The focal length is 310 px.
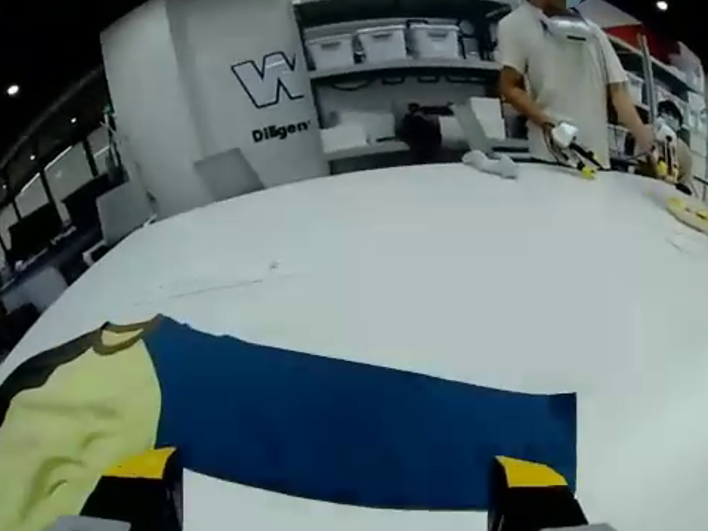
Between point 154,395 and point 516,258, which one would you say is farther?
point 516,258

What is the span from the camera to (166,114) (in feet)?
6.305

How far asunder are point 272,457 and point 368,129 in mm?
2175

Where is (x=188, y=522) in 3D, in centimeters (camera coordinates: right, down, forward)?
(-10.4, 16.0, 12.6)

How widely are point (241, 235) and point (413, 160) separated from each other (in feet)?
5.345

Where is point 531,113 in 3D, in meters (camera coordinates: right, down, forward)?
(0.606, -0.545, 0.856)

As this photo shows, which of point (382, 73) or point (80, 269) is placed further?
point (382, 73)

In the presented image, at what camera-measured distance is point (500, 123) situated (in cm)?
185.2

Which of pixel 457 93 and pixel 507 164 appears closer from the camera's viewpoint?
pixel 507 164

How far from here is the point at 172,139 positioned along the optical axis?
200.8 cm

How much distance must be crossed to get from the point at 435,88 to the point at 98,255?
9.461 feet

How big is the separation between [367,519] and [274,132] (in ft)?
8.652

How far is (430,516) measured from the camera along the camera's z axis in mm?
126

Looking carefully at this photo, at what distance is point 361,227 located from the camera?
1.686 ft

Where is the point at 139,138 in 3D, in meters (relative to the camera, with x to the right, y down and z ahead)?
(-1.667, -1.120, 1.943)

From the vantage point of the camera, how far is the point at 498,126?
185.9 centimetres

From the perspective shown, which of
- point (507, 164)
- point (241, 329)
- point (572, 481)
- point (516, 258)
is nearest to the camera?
point (572, 481)

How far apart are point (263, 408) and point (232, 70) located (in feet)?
8.899

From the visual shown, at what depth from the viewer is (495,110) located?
5.984ft

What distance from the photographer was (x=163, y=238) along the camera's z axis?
0.734 m

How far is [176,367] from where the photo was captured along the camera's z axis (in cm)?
26.1

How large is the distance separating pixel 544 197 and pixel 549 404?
1.765ft

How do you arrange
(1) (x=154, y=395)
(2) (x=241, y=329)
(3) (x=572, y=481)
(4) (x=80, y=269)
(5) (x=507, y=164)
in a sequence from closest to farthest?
(3) (x=572, y=481)
(1) (x=154, y=395)
(2) (x=241, y=329)
(5) (x=507, y=164)
(4) (x=80, y=269)
